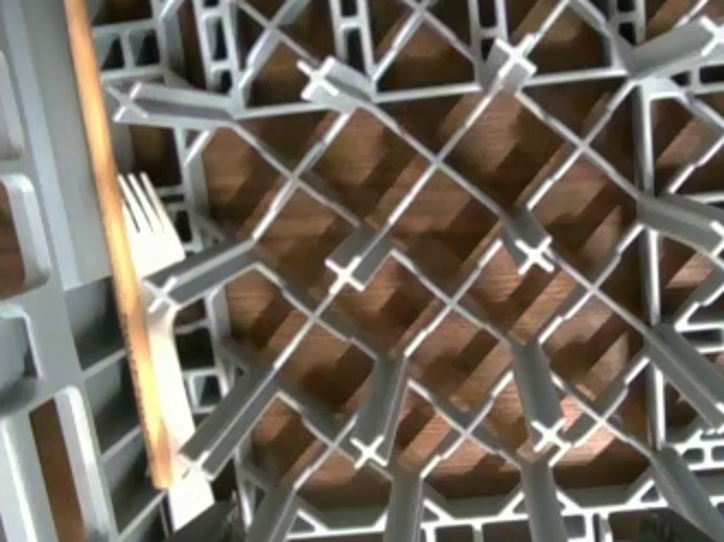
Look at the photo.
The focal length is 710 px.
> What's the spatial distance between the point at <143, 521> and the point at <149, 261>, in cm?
10.2
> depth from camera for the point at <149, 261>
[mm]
279
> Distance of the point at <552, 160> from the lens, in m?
0.271
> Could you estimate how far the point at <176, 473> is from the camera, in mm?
289
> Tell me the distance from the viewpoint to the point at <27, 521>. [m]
0.222
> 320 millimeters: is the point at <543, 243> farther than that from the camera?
nope
